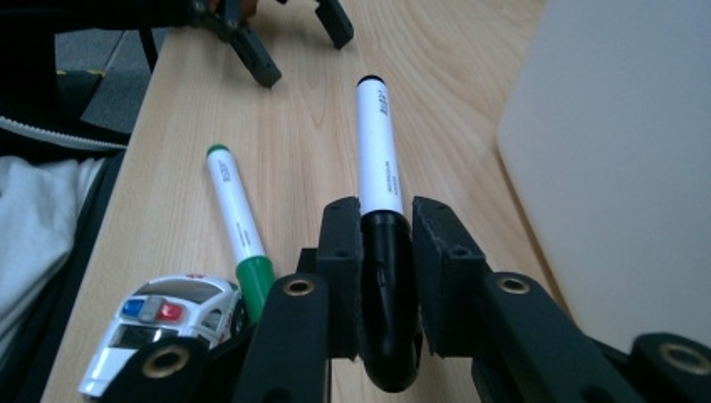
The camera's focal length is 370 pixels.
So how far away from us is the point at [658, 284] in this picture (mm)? 120
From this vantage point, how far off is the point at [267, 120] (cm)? 25.8
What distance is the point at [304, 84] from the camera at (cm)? 29.0
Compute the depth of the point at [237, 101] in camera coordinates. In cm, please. 27.0
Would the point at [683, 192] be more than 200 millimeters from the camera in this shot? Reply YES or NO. NO
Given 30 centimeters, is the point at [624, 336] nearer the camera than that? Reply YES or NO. YES
